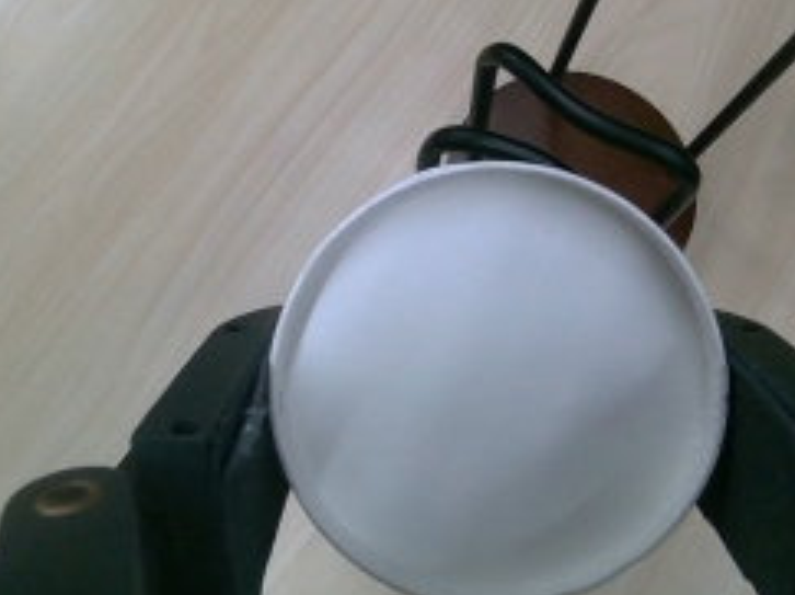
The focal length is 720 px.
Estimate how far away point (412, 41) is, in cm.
32.5
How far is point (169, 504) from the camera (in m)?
0.069
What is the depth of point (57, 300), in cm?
29.0
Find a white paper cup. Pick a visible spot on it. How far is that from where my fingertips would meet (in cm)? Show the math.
Where the fingertips would meet: pixel (478, 359), depth ≈ 11.4 cm
White paper cup: pixel (500, 366), depth ≈ 8.4 cm
Forward = object depth - fingertip depth = 8.4 - 11.4 = -3.0 cm
Right of the fingertips ≈ 0.0 cm
Down from the fingertips ≈ -0.1 cm
Straight-line distance = √(forward² + right² + down²) = √((-3.0)² + 0.0² + (-0.1)²) = 3.0 cm
